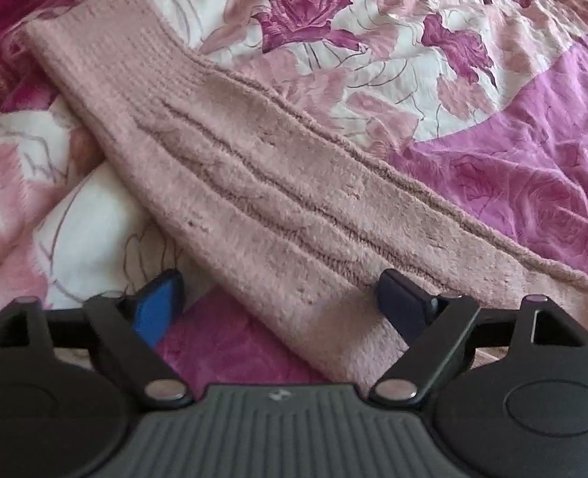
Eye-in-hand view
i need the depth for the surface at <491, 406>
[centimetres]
Around 5.6 centimetres
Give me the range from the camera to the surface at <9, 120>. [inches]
Around 5.3 inches
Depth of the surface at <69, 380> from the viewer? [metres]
Around 0.060 metres
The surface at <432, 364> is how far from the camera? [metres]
Around 0.072 metres
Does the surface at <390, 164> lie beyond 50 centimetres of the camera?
No
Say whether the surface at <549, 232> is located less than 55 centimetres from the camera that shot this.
Yes
